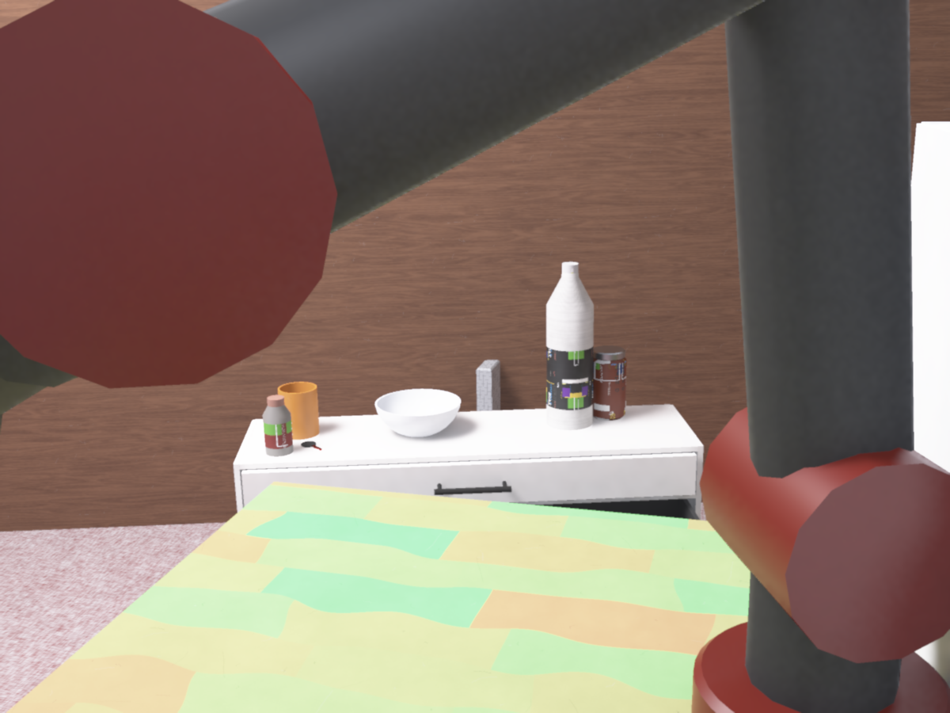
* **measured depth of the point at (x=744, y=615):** 26.7 in
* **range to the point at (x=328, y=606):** 27.6 in
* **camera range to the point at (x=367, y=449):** 76.5 in
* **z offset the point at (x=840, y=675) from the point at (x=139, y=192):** 9.7 in
